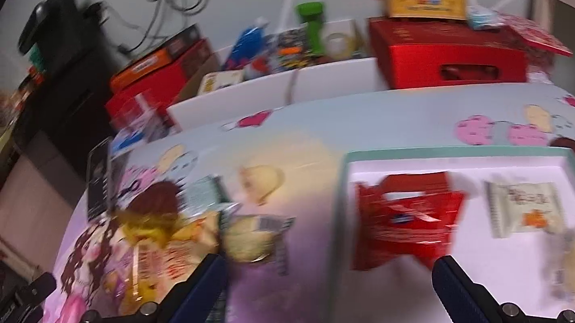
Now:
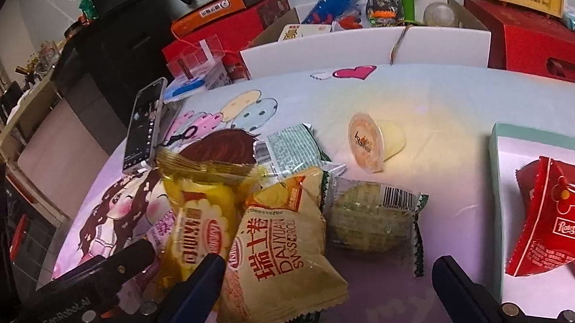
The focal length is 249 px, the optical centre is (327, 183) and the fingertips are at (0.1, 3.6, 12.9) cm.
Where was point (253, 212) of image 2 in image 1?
[172, 244]
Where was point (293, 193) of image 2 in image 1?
[196, 230]
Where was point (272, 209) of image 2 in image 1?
[182, 241]
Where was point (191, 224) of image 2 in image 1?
[141, 256]
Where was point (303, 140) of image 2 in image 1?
[208, 189]
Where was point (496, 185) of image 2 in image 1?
[341, 204]
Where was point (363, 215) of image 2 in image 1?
[243, 239]
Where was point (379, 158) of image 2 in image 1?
[258, 196]
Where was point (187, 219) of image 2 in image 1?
[140, 253]
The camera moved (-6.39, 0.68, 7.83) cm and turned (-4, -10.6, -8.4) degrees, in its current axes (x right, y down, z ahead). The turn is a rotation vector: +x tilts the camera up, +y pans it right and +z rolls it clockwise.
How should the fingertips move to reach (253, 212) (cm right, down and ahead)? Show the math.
In image 1: (172, 244)
Lens distortion: too large to triangulate
Depth ≈ 12.2 cm
Right of the camera = (x - centre x) · depth / focal length = (253 - 327) · 12.2 / 249 = -3.6 cm
Down from the camera = (y - centre y) · depth / focal length = (212 - 183) · 12.2 / 249 = 1.4 cm
From the fingertips = (right, down, depth) - fingertips = (-3.6, 1.4, 12.2) - (0.1, 3.6, 12.9) = (-3.7, -2.2, -0.7) cm
Between the fingers? no
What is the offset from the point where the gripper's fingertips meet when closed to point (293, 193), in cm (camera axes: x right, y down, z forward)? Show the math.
In image 1: (196, 230)
Lens distortion: too large to triangulate
Depth ≈ 14.3 cm
Right of the camera = (x - centre x) · depth / focal length = (293 - 327) · 14.3 / 249 = -2.0 cm
Down from the camera = (y - centre y) · depth / focal length = (193 - 183) · 14.3 / 249 = 0.6 cm
From the fingertips = (right, down, depth) - fingertips = (-2.0, 0.6, 14.3) - (0.1, 3.6, 12.9) = (-2.1, -3.0, 1.4) cm
Between the fingers? no
